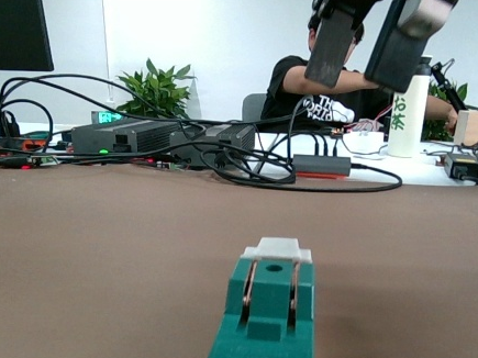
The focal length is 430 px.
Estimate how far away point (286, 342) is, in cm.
18.4
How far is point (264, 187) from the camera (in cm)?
58.5
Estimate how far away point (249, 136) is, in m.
0.821
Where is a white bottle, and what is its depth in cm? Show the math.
Pixel: (408, 104)
Endpoints: (392, 103), (424, 108)
Size in pixels = √((424 − 392)² + (108 − 103)²) = 32 px
True size ≈ 6.8 cm
Distance = focal length × true size ÷ size in pixels = 430 × 6.8 ÷ 32 = 91.4 cm
